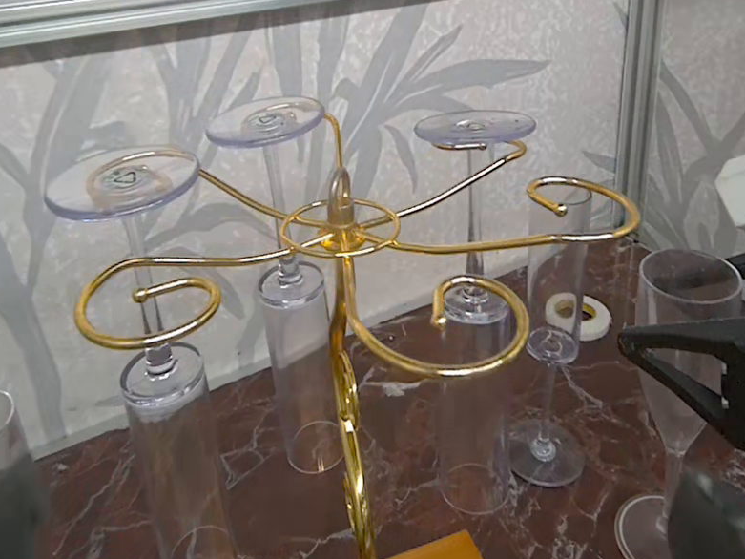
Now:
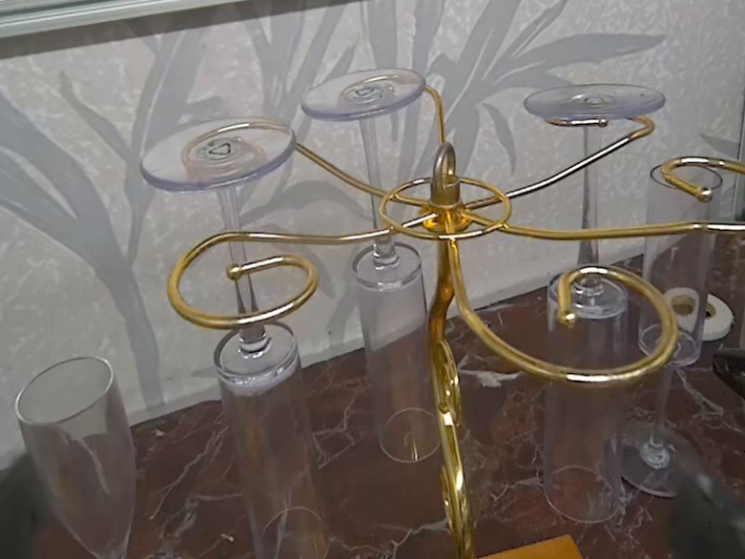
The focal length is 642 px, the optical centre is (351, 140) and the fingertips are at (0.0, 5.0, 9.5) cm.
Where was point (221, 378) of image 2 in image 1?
[128, 403]
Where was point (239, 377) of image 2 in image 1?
[146, 399]
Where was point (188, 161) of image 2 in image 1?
[92, 190]
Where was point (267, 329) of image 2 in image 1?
[174, 351]
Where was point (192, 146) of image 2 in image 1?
[96, 175]
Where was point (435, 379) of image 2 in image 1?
[336, 390]
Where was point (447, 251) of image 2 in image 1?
[343, 268]
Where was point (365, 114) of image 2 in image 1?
[268, 141]
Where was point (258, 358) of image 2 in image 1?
[165, 379]
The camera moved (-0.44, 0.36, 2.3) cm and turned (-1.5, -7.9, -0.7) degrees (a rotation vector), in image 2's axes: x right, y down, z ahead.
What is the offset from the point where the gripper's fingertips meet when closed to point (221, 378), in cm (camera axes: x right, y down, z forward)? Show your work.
Same point in image 1: (128, 403)
Lens distortion: small
With the camera's turn undone = (128, 403) rotated by (1.5, 7.9, 0.7) degrees = (222, 372)
Parallax in y = 372 - 378 = -6 px, too small to triangulate
Estimated depth ≈ 33.1 cm
Right of the camera ≈ -6.7 cm
Down from the camera ≈ 11.5 cm
From the fingertips = (right, down, depth) - fingertips = (-6.7, 11.5, 33.1) - (0.0, 5.0, 9.5) = (-6.7, 6.5, 23.6) cm
Would closing now pinch that exact spot? no
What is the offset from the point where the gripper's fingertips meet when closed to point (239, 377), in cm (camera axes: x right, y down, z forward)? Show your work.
Same point in image 1: (146, 399)
Lens distortion: small
With the camera's turn undone = (146, 399) rotated by (1.5, 7.9, 0.7) degrees = (239, 370)
Parallax in y = 370 - 377 = -7 px, too small to triangulate
Estimated depth ≈ 32.6 cm
Right of the camera ≈ -5.7 cm
Down from the camera ≈ 11.3 cm
From the fingertips = (right, down, depth) - fingertips = (-5.7, 11.3, 32.6) - (0.0, 5.0, 9.5) = (-5.7, 6.3, 23.1) cm
Would closing now pinch that exact spot? no
